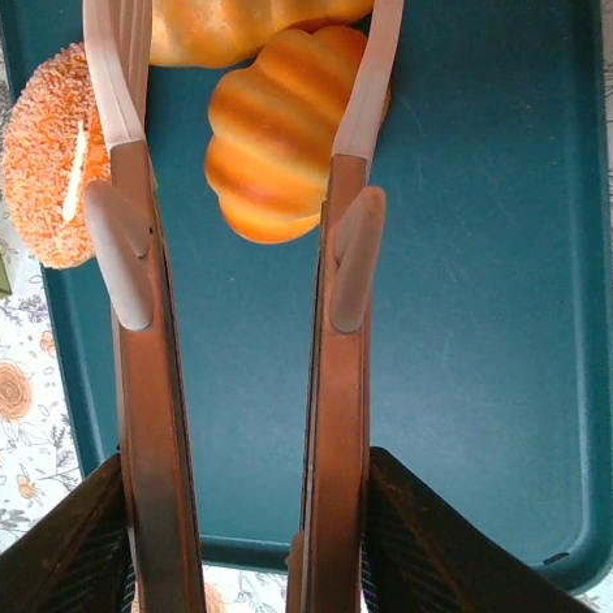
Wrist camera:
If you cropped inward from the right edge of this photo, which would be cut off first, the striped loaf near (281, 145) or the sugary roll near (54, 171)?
the striped loaf

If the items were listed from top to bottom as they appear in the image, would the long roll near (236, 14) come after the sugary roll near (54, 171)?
no

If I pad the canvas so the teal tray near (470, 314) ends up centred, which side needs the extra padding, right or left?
right

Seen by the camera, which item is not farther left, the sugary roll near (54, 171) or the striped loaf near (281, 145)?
the striped loaf

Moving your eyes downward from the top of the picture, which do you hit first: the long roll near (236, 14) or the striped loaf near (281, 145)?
the long roll

